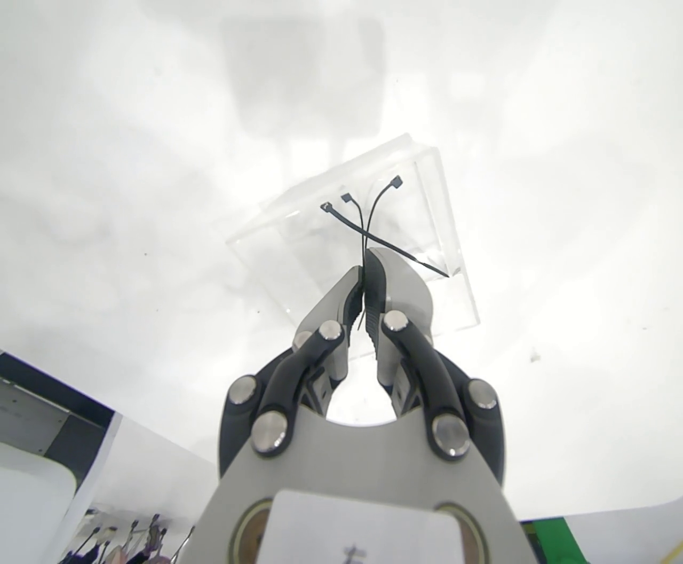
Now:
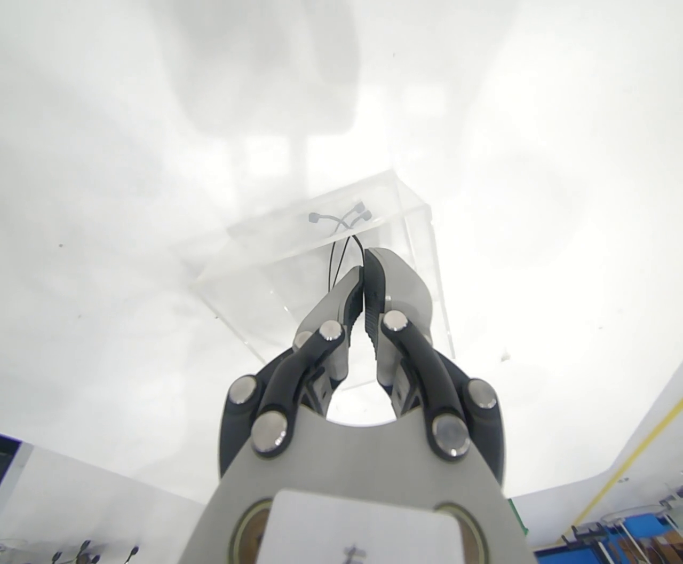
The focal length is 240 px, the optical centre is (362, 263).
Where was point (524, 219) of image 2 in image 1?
[539, 216]
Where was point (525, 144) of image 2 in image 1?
[531, 144]
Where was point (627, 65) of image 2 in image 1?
[635, 58]
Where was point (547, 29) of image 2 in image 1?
[541, 37]
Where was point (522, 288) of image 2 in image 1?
[546, 286]
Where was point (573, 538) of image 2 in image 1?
out of view
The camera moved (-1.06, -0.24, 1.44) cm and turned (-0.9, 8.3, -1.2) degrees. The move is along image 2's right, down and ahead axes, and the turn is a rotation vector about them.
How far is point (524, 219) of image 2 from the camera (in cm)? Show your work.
Same point in image 1: (539, 216)
Lens distortion: small
With the camera's turn undone = (539, 216) rotated by (0.9, -8.3, 1.2) degrees = (491, 219)
Parallax in x = 491 - 524 = -33 px
Pixels from centre = 491 - 362 = 129 px
Depth = (focal length * move right - pixels from centre * move ahead) / parallax = (240 * (-1.06) - 129 * 1.44) / (-33) = (-254.4 - 185.76) / (-33) = -440.16 / (-33) = 13.3 cm
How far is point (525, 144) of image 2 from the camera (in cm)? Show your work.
Same point in image 1: (531, 144)
Lens distortion: small
With the camera's turn undone = (531, 144) rotated by (0.9, -8.3, 1.2) degrees = (487, 153)
Parallax in x = 487 - 525 = -38 px
Pixels from centre = 487 - 362 = 125 px
Depth = (focal length * move right - pixels from centre * move ahead) / parallax = (240 * (-1.06) - 125 * 1.44) / (-38) = (-254.4 - 180) / (-38) = -434.4 / (-38) = 11.4 cm
